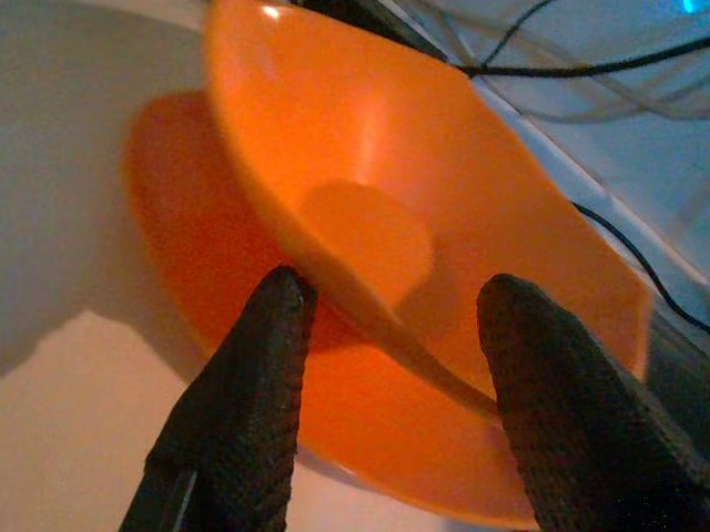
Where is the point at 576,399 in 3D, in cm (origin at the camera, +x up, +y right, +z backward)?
(-1.9, 3.2, -6.4)

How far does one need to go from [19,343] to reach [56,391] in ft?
0.057

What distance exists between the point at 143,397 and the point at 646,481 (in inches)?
4.88

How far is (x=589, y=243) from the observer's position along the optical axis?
0.650 ft

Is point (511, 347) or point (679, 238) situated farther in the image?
point (679, 238)

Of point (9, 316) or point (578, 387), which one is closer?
point (578, 387)

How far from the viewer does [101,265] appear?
0.144 m

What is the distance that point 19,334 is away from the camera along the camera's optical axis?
0.123m

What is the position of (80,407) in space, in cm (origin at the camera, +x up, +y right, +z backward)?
(-3.8, -7.5, -12.0)

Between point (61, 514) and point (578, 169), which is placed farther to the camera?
point (578, 169)

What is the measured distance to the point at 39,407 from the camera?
11.6 centimetres

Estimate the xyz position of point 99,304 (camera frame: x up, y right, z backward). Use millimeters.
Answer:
(-12, -80, -138)

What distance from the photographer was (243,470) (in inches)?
2.28

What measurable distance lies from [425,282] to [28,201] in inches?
5.77

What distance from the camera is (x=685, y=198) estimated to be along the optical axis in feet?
1.317

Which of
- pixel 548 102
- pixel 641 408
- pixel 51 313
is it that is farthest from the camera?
pixel 548 102

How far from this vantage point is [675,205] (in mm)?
408

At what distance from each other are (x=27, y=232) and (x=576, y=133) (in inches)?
16.63

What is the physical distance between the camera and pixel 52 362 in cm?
12.3

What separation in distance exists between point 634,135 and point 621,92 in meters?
0.041

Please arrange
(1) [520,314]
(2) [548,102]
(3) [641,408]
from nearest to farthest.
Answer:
1. (3) [641,408]
2. (1) [520,314]
3. (2) [548,102]

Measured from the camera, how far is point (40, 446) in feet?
0.363
